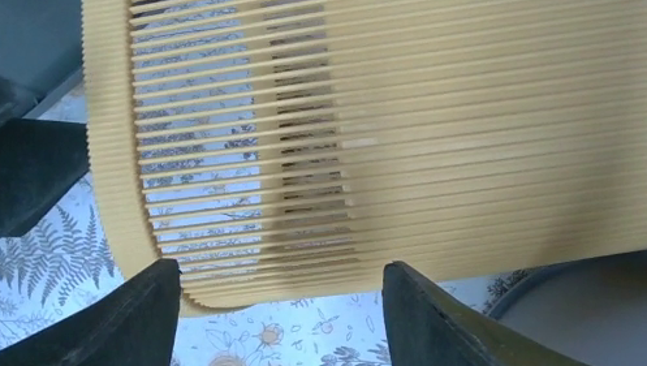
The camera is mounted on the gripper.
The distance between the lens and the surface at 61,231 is 51.8 centimeters.
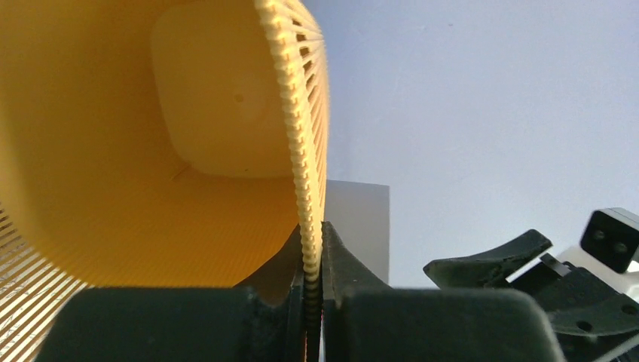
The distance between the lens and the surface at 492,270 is 27.9 centimeters.
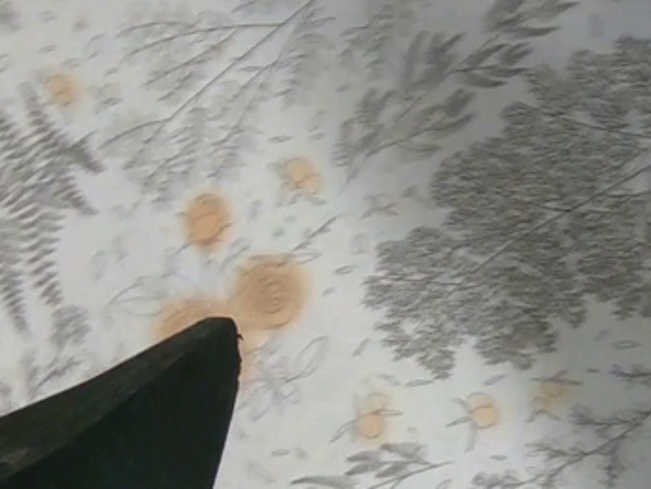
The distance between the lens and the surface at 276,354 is 34.5 centimeters.
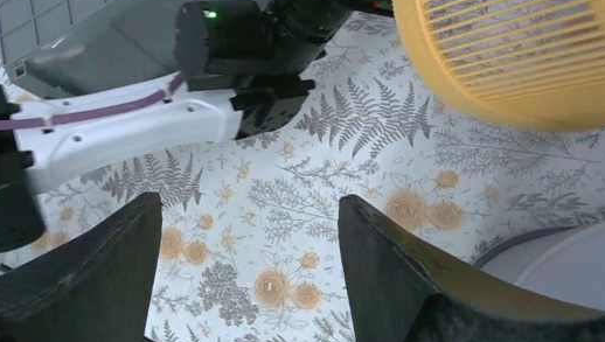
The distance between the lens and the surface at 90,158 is 38.7 centimeters.
